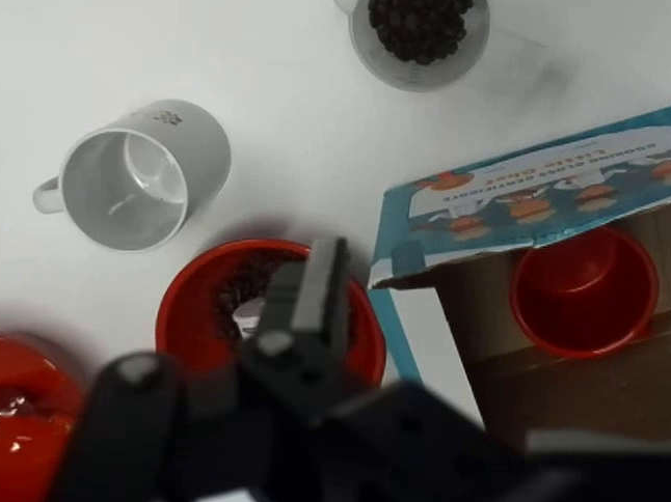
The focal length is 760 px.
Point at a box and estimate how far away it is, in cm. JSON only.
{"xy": [565, 197], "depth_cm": 43.7}
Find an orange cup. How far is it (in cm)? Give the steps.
Position in the image: (586, 295)
Edge pixels: (516, 320), (656, 273)
Size in pixels = √((656 - 516)² + (320 - 273)²) = 148 px
Physical size ≈ 10.0 cm
Depth = focal length · physical size / size in pixels = 760 · 10.0 / 148 = 51.4 cm
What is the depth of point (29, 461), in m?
0.639
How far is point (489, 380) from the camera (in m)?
0.571
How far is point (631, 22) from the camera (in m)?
0.524
